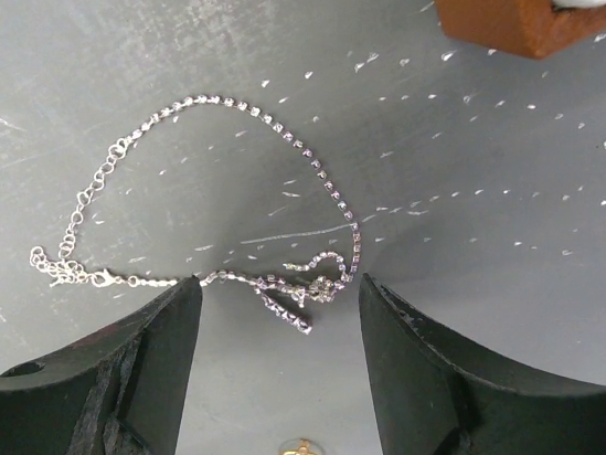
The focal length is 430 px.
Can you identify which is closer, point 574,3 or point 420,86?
point 574,3

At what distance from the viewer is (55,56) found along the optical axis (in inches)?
4.98

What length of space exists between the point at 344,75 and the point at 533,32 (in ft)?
0.214

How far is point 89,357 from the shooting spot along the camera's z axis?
79 mm

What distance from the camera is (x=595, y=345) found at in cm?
16.2

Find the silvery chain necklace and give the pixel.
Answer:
(267, 119)

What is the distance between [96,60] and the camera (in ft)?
0.415

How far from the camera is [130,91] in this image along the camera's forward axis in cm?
13.0

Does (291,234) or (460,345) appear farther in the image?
(291,234)

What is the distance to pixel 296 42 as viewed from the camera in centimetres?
12.2

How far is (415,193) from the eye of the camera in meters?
0.140

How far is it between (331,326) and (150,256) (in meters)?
0.073

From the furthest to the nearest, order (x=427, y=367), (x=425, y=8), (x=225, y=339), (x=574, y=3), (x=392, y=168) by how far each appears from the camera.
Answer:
(x=225, y=339), (x=392, y=168), (x=425, y=8), (x=427, y=367), (x=574, y=3)

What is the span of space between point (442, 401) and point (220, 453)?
16.5 centimetres

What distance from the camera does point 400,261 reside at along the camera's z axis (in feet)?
0.496

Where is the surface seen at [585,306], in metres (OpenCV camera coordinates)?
(0.100, 0.028, 0.155)

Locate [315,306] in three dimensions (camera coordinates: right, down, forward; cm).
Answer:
(0.4, 3.0, 16.2)
